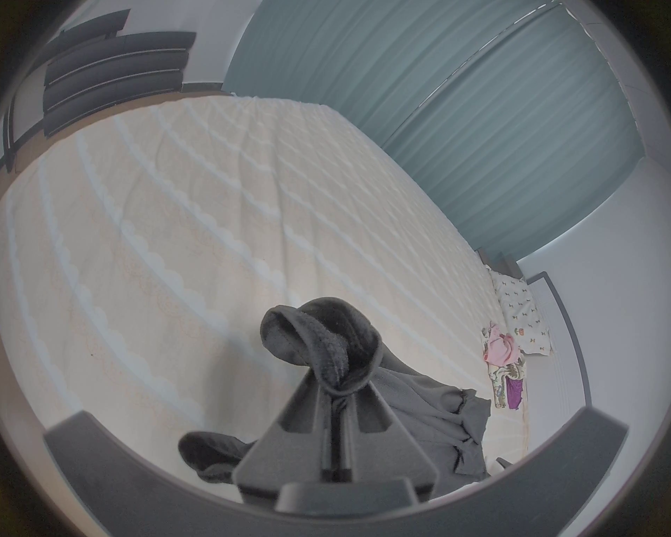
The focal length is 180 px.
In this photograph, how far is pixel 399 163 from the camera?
126.2cm

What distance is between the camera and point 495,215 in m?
1.217

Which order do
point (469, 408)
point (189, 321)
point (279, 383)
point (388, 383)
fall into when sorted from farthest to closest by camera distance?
1. point (469, 408)
2. point (388, 383)
3. point (279, 383)
4. point (189, 321)

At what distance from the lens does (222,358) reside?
134 mm

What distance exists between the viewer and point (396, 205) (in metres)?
0.561

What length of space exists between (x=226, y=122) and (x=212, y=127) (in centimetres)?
4.5

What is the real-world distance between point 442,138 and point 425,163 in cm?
23.1

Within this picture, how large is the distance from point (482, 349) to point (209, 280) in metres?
0.740

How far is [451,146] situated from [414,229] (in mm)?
1084

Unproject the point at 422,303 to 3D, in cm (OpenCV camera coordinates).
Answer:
(19.0, 7.6, 36.8)

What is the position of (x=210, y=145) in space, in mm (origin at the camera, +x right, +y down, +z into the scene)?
(-209, -207, 229)

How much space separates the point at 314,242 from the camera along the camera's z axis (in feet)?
0.868

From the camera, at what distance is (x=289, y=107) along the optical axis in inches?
20.44

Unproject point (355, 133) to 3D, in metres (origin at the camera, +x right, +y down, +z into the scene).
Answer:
(0.107, -0.710, 0.820)

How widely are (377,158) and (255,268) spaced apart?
2.695 feet

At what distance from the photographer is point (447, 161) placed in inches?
43.94

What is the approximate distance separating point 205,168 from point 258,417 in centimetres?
31.3

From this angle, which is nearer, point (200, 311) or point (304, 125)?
point (200, 311)

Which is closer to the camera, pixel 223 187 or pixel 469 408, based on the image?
pixel 223 187

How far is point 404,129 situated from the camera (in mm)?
1079

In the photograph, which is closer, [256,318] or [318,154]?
[256,318]

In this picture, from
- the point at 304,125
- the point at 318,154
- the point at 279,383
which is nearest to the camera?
the point at 279,383

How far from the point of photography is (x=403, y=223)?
516 mm
